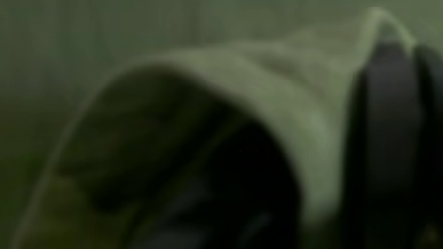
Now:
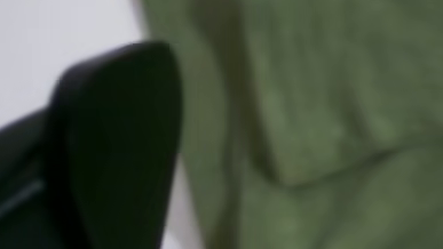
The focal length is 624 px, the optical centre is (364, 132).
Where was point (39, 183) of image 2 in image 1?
on the gripper
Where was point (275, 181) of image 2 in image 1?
out of view
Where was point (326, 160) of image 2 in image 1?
out of view
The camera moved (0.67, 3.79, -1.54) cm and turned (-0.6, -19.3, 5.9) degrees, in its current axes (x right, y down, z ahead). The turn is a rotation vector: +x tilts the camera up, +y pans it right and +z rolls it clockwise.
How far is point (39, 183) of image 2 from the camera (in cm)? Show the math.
Match in image 1: it moves with the camera, so can't triangulate
Depth ≈ 7.5 cm
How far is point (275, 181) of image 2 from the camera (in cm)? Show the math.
Match in image 1: out of view, so can't triangulate
Depth ≈ 21.4 cm
